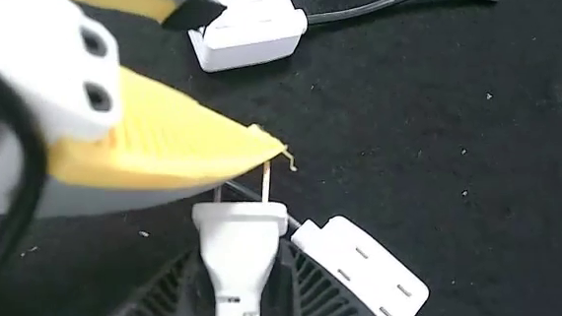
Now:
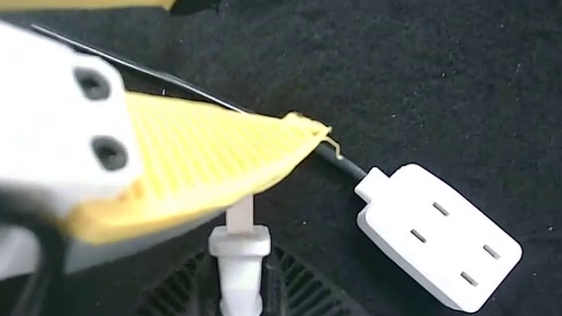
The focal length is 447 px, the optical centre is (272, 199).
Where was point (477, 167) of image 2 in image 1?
[392, 228]
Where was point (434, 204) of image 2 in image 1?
[356, 248]
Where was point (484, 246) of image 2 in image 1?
[398, 285]
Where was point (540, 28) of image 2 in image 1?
[435, 126]
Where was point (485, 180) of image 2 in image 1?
[398, 238]
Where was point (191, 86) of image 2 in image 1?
hidden
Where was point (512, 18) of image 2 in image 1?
[413, 117]
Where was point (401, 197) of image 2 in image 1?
[330, 242]
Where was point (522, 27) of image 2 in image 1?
[421, 124]
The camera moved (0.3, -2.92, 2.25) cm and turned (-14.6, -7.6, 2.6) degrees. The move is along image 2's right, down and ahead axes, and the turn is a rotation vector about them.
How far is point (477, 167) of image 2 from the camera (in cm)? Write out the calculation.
In image 1: (392, 228)
Lens distortion: small
With the camera's turn undone = (392, 228) rotated by (14.6, 7.6, -2.6) degrees = (460, 104)
Parallax in y = 104 − 167 = -63 px
Pixels from centre = 104 − 199 = -95 px
Depth = (focal length × move down − pixels from centre × move ahead) ÷ parallax = (447 × (-2.92) − (-95) × 2.25) ÷ (-63) = (-1305.24 − (-213.75)) ÷ (-63) = -1091.49 ÷ (-63) = 17.3 cm
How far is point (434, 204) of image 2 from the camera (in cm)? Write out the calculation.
In image 1: (356, 248)
Lens distortion: small
With the camera's turn undone = (356, 248) rotated by (14.6, 7.6, -2.6) degrees = (420, 128)
Parallax in y = 128 − 204 = -76 px
Pixels from centre = 128 − 199 = -71 px
Depth = (focal length × move down − pixels from centre × move ahead) ÷ parallax = (447 × (-2.92) − (-71) × 2.25) ÷ (-76) = (-1305.24 − (-159.75)) ÷ (-76) = -1145.49 ÷ (-76) = 15.1 cm
